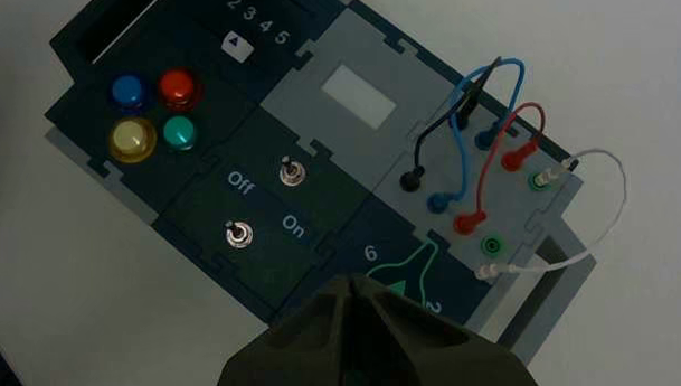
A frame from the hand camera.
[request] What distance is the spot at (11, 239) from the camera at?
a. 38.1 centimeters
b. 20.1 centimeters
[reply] a.
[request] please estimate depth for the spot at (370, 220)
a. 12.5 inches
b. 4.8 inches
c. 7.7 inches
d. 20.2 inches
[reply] a.
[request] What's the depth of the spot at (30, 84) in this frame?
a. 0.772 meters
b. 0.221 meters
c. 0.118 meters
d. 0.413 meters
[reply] d.
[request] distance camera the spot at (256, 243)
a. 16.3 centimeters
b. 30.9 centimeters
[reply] b.
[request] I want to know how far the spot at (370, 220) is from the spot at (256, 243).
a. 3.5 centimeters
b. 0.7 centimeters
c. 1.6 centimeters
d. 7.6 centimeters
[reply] d.
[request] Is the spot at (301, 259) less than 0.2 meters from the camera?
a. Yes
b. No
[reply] b.
